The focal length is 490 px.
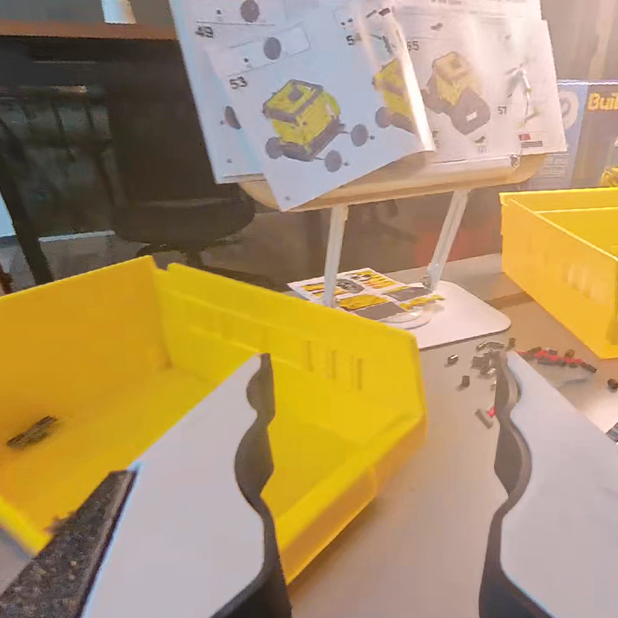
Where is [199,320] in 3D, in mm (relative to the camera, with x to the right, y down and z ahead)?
(-90, 18, 448)

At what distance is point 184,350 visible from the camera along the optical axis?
0.48 metres

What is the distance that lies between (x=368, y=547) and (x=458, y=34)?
45.9 centimetres

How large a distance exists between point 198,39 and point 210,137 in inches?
2.56

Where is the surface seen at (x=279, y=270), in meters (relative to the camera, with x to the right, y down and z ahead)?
(-0.132, -0.154, 2.704)

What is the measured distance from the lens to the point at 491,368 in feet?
1.43

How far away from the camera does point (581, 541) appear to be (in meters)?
0.07

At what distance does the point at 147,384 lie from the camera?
0.47 meters

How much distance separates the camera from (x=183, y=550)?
74 millimetres

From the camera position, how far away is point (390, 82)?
1.396ft

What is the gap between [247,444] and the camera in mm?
98

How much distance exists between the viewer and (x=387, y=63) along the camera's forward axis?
0.43m

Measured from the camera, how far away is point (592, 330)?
45.2cm

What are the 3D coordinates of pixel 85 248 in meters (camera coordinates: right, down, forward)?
(-1.309, -0.291, 3.385)
